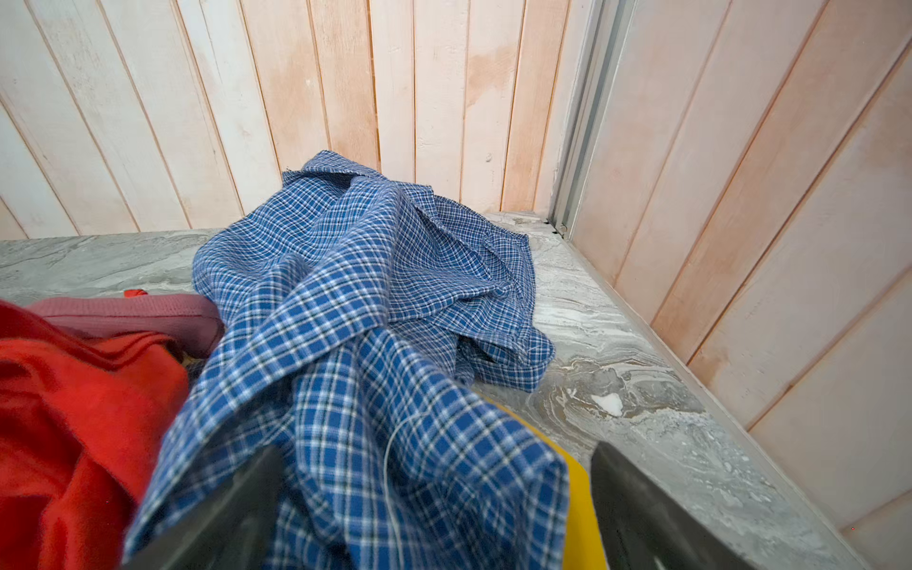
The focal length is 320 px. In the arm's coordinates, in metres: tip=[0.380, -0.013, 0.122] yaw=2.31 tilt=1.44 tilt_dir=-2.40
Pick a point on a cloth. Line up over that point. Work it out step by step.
Cloth: pixel (372, 291)
Where the gripper would land: (430, 461)
Offset right in the image ≈ -0.022 m
Offset up in the image ≈ 0.047 m
Image right, in the arm's axes = (cos(yaw), sin(yaw)) = (cos(2.31), sin(2.31)) = (-0.674, 0.739)
Image up, in the arm's axes = (-sin(yaw), cos(yaw)) = (-0.739, -0.674)
Move = offset right × image right + offset up × image up = -0.022 × (-0.674, 0.739) + 0.047 × (-0.739, -0.674) = (-0.020, -0.048) m
New position = tip + move = (0.380, -0.013) + (-0.020, -0.048) = (0.360, -0.061) m
Length of the move = √((-0.020)² + (-0.048)²) = 0.052 m
Already lined up (within 0.02 m)? 0.052 ≥ 0.02, so no
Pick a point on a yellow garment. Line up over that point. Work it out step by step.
Yellow garment: pixel (584, 535)
Where the gripper would land: (430, 461)
Offset right in the image ≈ 0.066 m
Offset up in the image ≈ 0.005 m, after correcting for the viewing angle (in raw pixels, the point is below the landing spot)
Image right, in the arm's axes = (cos(yaw), sin(yaw)) = (cos(2.31), sin(2.31)) = (-0.674, 0.739)
Image up, in the arm's axes = (-sin(yaw), cos(yaw)) = (-0.739, -0.674)
Move = offset right × image right + offset up × image up = 0.066 × (-0.674, 0.739) + 0.005 × (-0.739, -0.674) = (-0.048, 0.045) m
New position = tip + move = (0.380, -0.013) + (-0.048, 0.045) = (0.332, 0.032) m
Length of the move = √((-0.048)² + 0.045²) = 0.066 m
Already lined up (within 0.02 m)? 0.066 ≥ 0.02, so no
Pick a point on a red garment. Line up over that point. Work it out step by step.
Red garment: pixel (93, 398)
Where the gripper would land: (430, 461)
Offset right in the image ≈ -0.103 m
Offset up in the image ≈ 0.013 m
Image right, in the arm's axes = (cos(yaw), sin(yaw)) = (cos(2.31), sin(2.31)) = (-0.674, 0.739)
Image up, in the arm's axes = (-sin(yaw), cos(yaw)) = (-0.739, -0.674)
Move = offset right × image right + offset up × image up = -0.103 × (-0.674, 0.739) + 0.013 × (-0.739, -0.674) = (0.060, -0.085) m
New position = tip + move = (0.380, -0.013) + (0.060, -0.085) = (0.440, -0.098) m
Length of the move = √(0.060² + (-0.085)²) = 0.104 m
Already lined up (within 0.02 m)? 0.104 ≥ 0.02, so no
